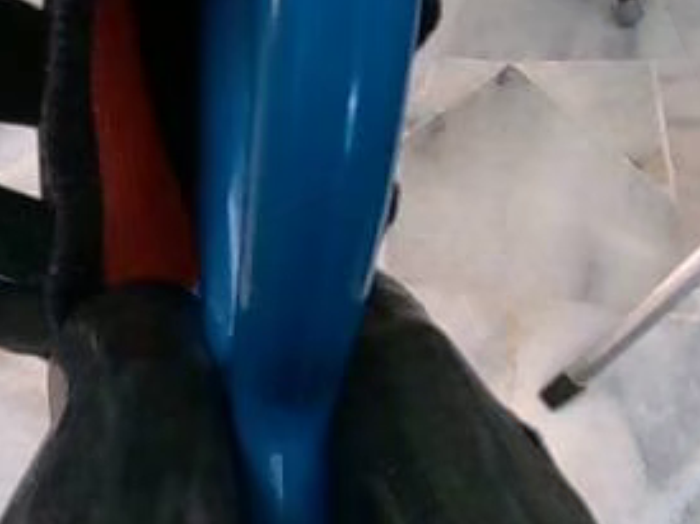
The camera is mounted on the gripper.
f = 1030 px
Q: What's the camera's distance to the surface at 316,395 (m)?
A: Roughly 0.068 metres.
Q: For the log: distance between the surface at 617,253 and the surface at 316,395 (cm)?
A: It comes to 111.4 centimetres.
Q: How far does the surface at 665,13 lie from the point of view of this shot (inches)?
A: Its depth is about 53.6 inches.
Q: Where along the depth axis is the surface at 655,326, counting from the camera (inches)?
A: Looks like 43.2 inches.
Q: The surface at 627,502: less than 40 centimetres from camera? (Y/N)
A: N
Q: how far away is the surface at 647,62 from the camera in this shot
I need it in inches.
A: The surface at 647,62 sits about 51.6 inches away.
